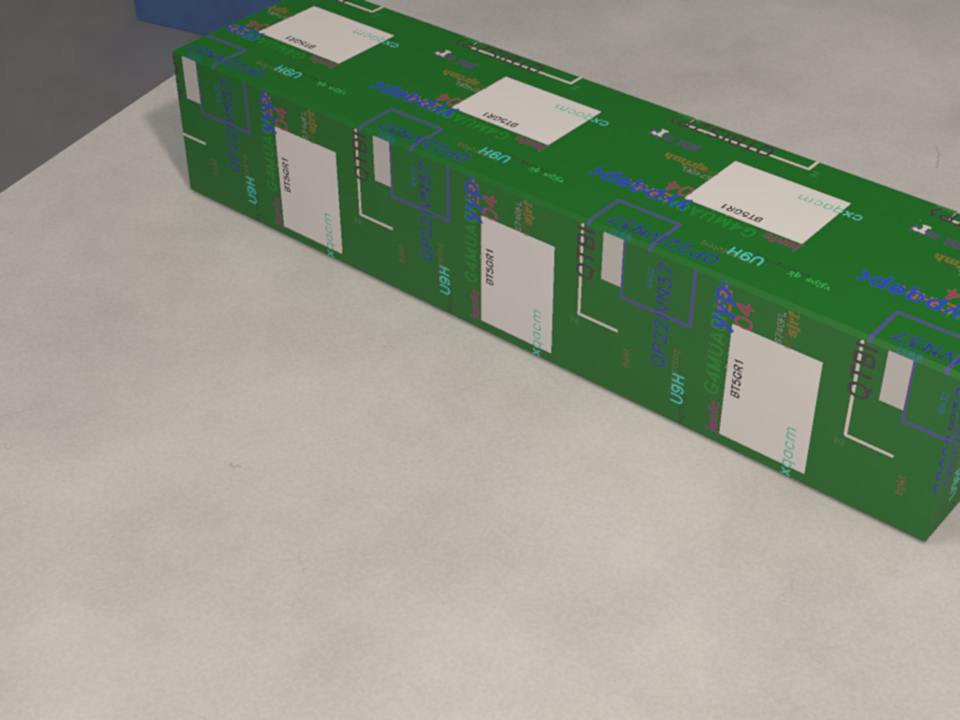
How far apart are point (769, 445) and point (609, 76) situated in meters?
0.157

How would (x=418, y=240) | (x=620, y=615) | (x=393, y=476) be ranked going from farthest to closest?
(x=418, y=240)
(x=393, y=476)
(x=620, y=615)

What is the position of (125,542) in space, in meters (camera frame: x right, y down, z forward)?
(-0.060, 0.031, 0.260)

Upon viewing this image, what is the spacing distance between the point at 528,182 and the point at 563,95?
0.118ft

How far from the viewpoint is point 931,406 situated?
0.244 m

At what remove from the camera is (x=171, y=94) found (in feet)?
1.287

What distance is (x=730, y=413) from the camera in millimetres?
274

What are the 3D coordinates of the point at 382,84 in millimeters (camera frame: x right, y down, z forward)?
(-20, -57, 318)

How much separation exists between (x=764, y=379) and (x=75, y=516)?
12.2 cm

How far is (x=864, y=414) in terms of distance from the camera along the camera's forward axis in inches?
10.01

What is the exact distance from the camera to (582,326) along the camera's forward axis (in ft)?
0.947

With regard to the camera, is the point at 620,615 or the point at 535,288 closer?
the point at 620,615

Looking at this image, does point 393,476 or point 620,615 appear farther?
point 393,476

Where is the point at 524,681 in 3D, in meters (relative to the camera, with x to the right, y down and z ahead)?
(0.007, 0.050, 0.236)

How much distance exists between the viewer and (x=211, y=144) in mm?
339

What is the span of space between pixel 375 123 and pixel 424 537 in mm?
89

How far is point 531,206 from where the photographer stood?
28.2 cm

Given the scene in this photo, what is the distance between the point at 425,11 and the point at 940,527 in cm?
23.2

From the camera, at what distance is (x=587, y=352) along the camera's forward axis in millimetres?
291

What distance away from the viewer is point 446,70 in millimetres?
323

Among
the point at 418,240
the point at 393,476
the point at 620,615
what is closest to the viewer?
the point at 620,615

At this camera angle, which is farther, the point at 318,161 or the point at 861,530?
the point at 318,161

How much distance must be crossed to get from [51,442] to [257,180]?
8.2cm
